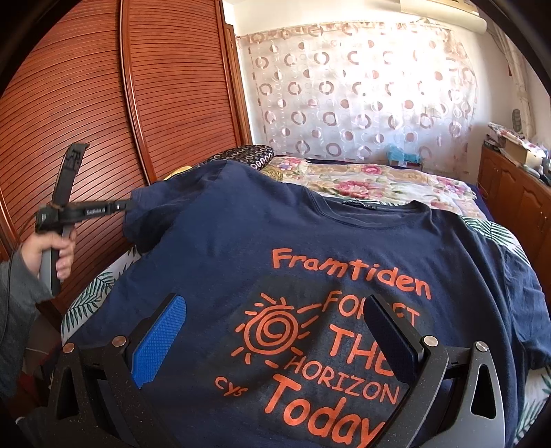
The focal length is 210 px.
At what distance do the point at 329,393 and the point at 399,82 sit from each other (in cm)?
206.4

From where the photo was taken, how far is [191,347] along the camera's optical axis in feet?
0.55

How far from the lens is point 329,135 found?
5.914 ft

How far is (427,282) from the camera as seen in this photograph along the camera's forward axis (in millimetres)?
185

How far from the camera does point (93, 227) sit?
60.3 centimetres

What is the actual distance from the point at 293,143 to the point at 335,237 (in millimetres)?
1960

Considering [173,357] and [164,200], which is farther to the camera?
[164,200]

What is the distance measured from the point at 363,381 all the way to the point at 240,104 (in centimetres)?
143.4

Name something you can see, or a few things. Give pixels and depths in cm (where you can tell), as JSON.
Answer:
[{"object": "floral bedspread", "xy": [379, 183], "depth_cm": 103.7}, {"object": "wooden wardrobe doors", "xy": [103, 121]}, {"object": "navy T-shirt", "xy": [310, 241], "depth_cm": 27.5}]

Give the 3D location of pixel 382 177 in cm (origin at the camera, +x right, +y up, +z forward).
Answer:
(61.7, 33.0, 108.0)

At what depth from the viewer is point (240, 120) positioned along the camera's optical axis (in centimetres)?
120.5

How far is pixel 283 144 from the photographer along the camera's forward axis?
2.05m

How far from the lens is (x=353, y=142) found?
1.74m

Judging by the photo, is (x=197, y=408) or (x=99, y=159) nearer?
(x=197, y=408)

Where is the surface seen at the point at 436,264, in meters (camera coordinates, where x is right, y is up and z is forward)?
(0.195, -0.035, 0.201)

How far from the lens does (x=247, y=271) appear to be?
9.72 inches

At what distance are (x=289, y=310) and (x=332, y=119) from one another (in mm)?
1959

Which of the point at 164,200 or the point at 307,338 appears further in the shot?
the point at 164,200
